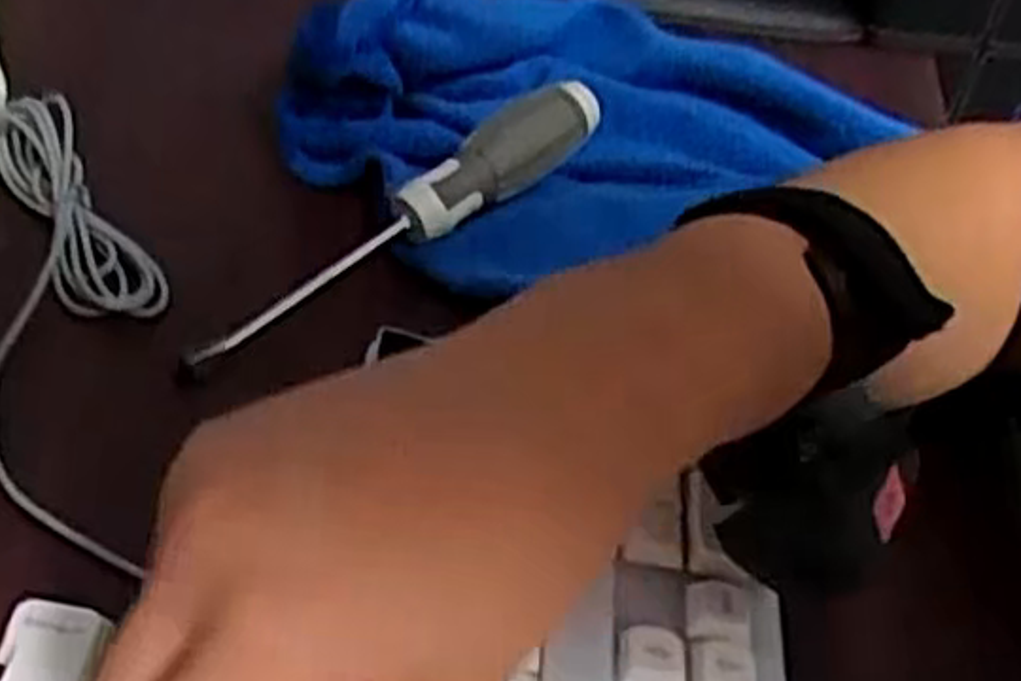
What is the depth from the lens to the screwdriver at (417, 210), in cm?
42.9
